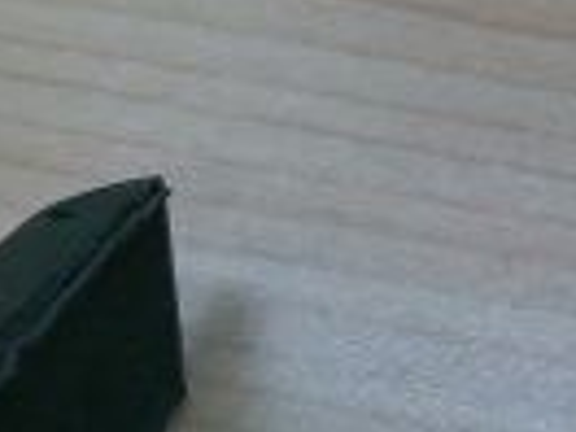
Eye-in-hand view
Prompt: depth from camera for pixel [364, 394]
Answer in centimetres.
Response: about 10.2cm

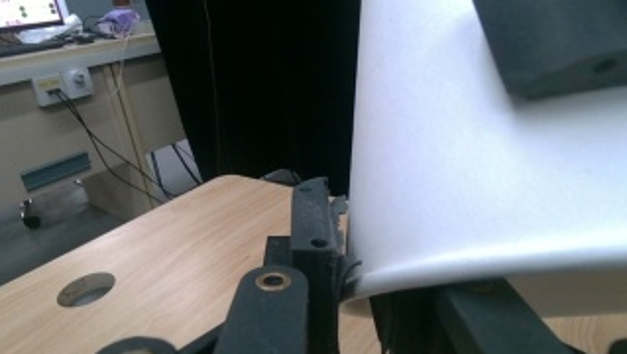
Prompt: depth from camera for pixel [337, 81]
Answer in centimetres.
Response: about 129.1cm

